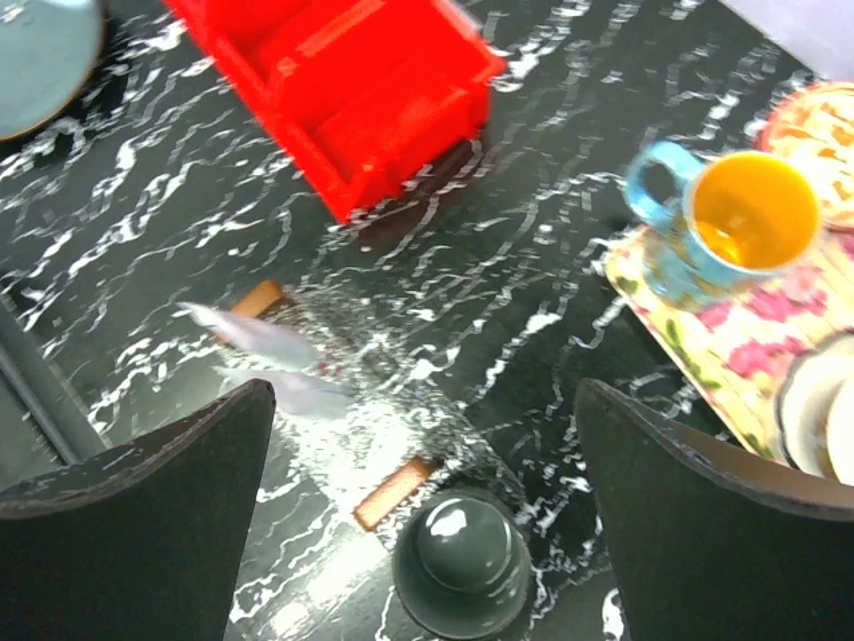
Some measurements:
Looking at the image, how far left or right of the fingertips is the blue mug located at [742, 219]?
Right: 234 mm
How much more must the gripper move forward for its fingers to be level with the blue mug located at [742, 219]?
227 mm
The gripper tips — how far from the floral tray located at [737, 347]?
377 mm
